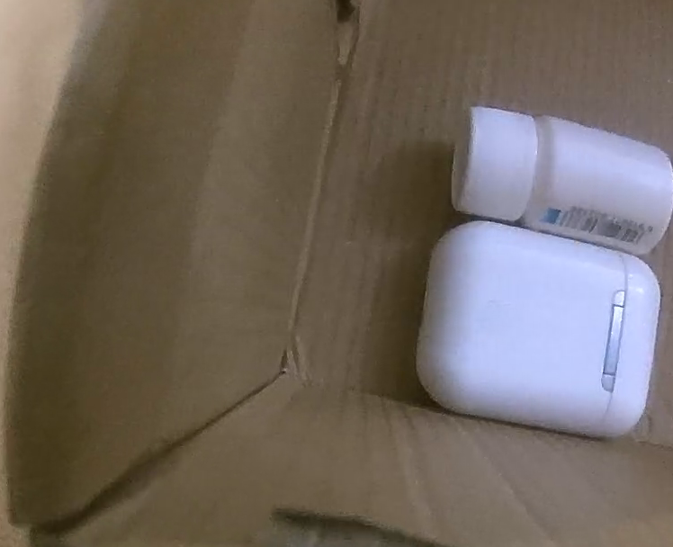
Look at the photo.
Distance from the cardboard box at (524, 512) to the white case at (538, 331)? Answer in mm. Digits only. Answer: 61
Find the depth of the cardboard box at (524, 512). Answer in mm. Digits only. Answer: 47
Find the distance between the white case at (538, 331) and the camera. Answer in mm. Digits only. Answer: 103
